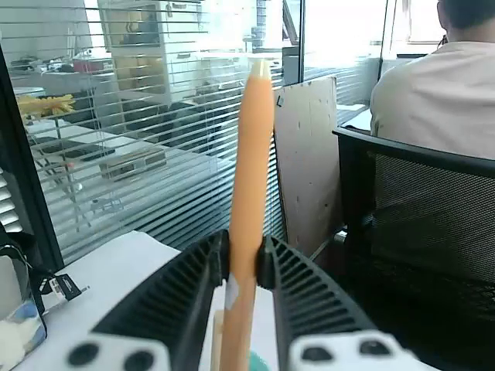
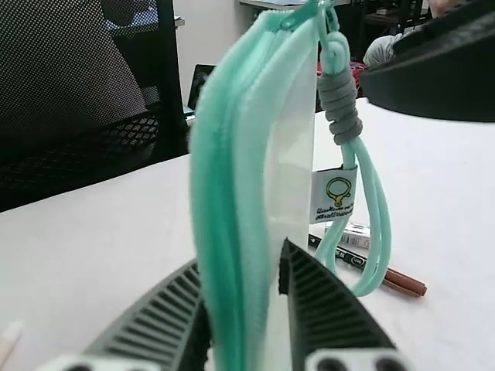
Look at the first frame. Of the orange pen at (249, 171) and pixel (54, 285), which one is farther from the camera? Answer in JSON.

{"estimate": "pixel (54, 285)"}

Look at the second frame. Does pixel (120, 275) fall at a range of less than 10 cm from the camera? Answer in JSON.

{"estimate": false}

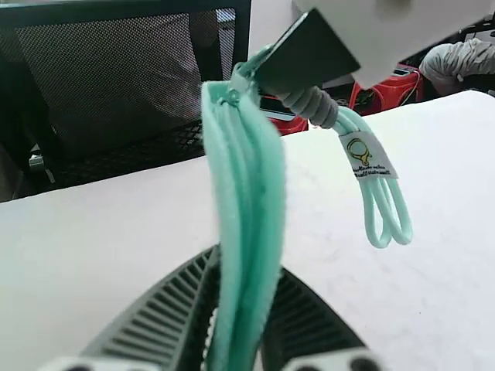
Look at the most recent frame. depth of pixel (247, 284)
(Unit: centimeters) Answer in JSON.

{"estimate_cm": 10.7}

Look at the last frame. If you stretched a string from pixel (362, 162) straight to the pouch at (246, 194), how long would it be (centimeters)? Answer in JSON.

{"estimate_cm": 9.1}

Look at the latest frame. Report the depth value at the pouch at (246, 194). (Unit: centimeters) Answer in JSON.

{"estimate_cm": 11.2}

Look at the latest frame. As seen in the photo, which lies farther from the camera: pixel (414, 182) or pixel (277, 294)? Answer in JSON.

{"estimate": "pixel (414, 182)"}

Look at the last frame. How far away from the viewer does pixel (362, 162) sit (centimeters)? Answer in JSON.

{"estimate_cm": 18.0}

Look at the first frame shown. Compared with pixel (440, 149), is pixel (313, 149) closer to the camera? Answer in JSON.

{"estimate": false}

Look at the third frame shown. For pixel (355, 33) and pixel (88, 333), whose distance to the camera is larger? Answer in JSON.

{"estimate": "pixel (88, 333)"}

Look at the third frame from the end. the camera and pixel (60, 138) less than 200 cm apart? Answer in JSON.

{"estimate": true}

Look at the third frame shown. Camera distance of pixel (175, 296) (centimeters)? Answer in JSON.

{"estimate_cm": 10.2}

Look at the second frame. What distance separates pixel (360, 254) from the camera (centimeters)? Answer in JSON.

{"estimate_cm": 31.9}

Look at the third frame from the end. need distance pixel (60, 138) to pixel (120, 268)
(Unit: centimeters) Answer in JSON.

{"estimate_cm": 26.4}

